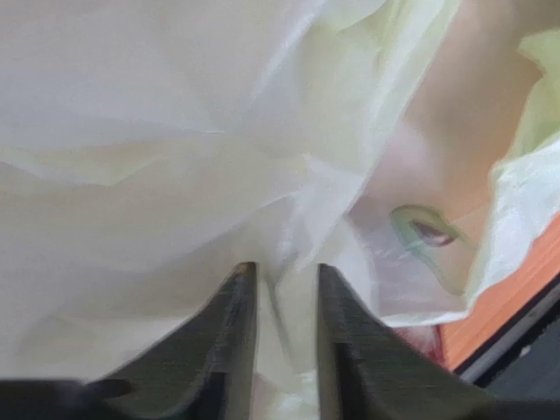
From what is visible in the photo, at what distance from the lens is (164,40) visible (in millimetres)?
161

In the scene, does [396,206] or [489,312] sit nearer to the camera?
[396,206]

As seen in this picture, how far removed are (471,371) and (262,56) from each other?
0.318 meters

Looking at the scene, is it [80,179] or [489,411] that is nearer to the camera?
[489,411]

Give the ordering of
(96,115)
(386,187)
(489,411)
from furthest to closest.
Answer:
1. (386,187)
2. (96,115)
3. (489,411)

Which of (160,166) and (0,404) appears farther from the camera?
(160,166)

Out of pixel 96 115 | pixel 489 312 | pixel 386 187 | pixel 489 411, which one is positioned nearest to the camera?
pixel 489 411

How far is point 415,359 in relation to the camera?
8.6 centimetres

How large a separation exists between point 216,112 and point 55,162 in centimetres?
4.7

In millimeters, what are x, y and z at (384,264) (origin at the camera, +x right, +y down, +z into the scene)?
(49, 25, 269)

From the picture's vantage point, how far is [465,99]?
0.297m

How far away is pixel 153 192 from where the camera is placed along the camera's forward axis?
6.37 inches

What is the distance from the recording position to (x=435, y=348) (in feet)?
1.057

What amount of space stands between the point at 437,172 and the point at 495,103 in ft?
0.166

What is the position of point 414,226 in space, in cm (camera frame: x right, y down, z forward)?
(6.5, 0.8, 28.0)

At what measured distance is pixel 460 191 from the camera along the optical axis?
11.62 inches

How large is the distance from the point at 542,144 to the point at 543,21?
7.8cm

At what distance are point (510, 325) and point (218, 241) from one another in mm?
312

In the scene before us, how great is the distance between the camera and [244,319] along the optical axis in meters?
0.107

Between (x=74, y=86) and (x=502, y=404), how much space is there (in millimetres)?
148

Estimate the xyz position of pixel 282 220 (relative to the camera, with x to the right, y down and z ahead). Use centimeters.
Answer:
(0.1, 0.3, 15.3)

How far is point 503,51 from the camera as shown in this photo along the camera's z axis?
0.295m

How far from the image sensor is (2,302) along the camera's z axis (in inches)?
6.84
